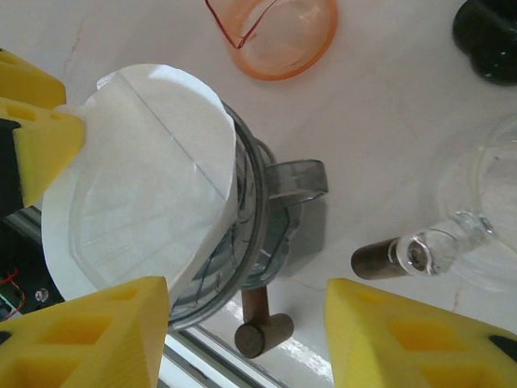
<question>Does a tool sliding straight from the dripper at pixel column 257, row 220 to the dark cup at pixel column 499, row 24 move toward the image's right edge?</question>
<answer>Yes</answer>
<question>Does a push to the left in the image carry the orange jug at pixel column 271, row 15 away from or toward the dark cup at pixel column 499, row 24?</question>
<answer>Away from</answer>
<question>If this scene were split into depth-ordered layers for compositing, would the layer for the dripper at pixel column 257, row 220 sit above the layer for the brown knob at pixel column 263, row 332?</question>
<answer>Yes</answer>
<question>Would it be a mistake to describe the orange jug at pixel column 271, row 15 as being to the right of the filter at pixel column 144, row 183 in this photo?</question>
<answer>No</answer>
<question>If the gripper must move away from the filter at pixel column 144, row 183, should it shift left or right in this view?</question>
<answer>Right</answer>
